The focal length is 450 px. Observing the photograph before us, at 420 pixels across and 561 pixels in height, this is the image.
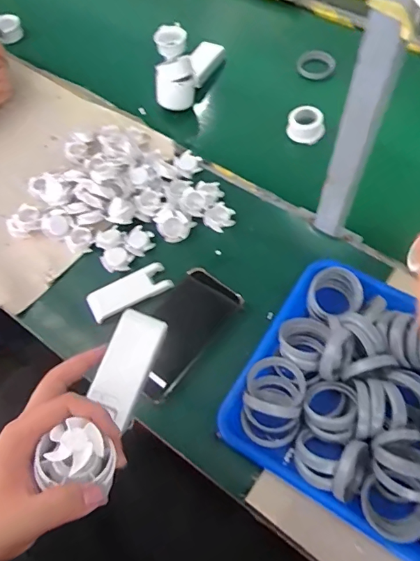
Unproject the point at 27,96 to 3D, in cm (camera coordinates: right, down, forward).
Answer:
(-31.6, -31.8, 77.2)

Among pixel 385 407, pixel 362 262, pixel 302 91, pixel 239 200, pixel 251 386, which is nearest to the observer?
pixel 385 407

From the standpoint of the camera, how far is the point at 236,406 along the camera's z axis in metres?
0.480

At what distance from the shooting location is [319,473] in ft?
1.406

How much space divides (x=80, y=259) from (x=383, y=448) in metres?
0.433

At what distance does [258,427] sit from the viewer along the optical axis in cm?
46.8

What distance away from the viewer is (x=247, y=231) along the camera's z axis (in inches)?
23.90

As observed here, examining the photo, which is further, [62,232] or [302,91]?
[302,91]

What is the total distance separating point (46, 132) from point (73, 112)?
0.057 metres

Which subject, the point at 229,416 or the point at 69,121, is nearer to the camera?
the point at 229,416

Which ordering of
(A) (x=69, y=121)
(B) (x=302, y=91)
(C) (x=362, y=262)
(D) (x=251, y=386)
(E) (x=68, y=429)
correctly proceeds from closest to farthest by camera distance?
(E) (x=68, y=429)
(D) (x=251, y=386)
(C) (x=362, y=262)
(A) (x=69, y=121)
(B) (x=302, y=91)

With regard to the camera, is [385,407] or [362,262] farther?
[362,262]

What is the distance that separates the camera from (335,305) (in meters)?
0.549

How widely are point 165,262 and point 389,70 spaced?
34.3 cm

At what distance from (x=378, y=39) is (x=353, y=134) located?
9.4 centimetres

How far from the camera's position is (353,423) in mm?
442

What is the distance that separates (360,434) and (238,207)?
33.2cm

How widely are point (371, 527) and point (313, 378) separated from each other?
147mm

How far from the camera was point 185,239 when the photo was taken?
609 millimetres

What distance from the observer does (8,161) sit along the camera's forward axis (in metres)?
0.719

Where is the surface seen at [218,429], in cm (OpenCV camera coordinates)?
(0.9, 16.2, 48.3)

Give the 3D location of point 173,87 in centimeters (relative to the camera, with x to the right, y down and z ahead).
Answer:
(-5.7, -30.5, 70.4)

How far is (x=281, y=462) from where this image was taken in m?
0.467
